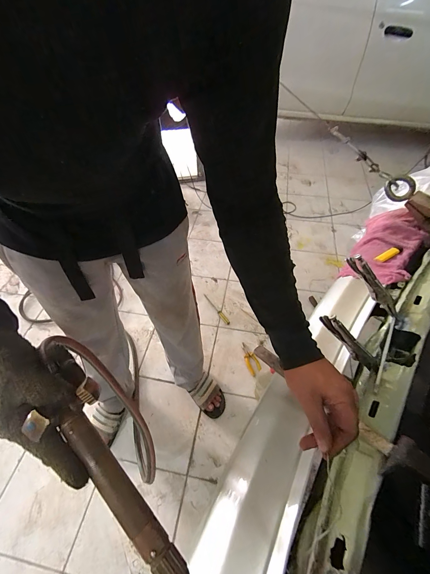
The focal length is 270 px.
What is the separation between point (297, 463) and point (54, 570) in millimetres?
970

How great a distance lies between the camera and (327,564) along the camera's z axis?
326mm

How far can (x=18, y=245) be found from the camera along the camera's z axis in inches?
20.20

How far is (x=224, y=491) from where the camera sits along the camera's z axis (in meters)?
0.428

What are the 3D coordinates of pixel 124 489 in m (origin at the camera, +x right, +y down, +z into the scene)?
(-0.089, 0.199, 0.266)

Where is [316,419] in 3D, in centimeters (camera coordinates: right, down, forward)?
(13.2, 17.2, 35.1)

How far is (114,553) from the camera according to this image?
33.94 inches

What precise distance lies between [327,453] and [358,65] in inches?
104.84

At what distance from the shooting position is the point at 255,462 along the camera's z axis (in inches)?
17.35

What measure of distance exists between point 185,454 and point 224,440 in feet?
0.509

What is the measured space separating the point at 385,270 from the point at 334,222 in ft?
4.345

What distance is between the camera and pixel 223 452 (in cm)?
101.1

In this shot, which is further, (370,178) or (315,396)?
(370,178)

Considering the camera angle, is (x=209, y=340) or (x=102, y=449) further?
(x=209, y=340)

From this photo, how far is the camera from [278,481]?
0.406 meters

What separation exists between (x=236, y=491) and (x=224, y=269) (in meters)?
1.254

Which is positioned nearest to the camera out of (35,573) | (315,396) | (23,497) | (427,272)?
(315,396)

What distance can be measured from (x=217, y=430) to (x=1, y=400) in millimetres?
944

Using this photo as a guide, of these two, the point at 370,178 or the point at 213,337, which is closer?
the point at 213,337

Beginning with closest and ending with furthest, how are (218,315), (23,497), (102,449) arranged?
(102,449)
(23,497)
(218,315)

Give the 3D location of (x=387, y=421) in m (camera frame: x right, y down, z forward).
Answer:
(0.268, 0.209, 0.420)

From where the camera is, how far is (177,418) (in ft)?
3.592

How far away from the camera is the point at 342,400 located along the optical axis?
335 mm
